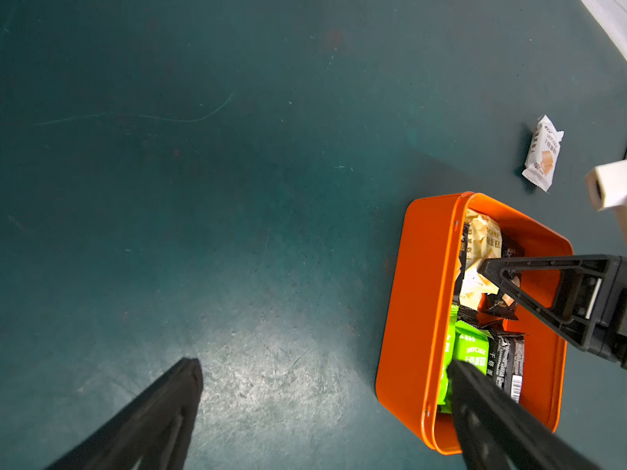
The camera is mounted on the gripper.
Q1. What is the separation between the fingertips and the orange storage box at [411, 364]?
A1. Approx. 129 millimetres

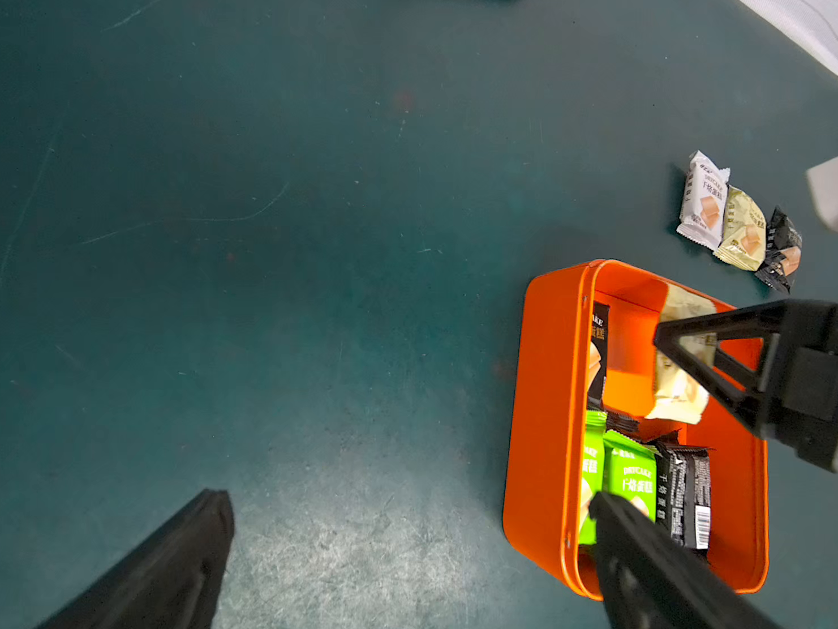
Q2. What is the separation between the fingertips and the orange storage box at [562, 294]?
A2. Approx. 182 millimetres

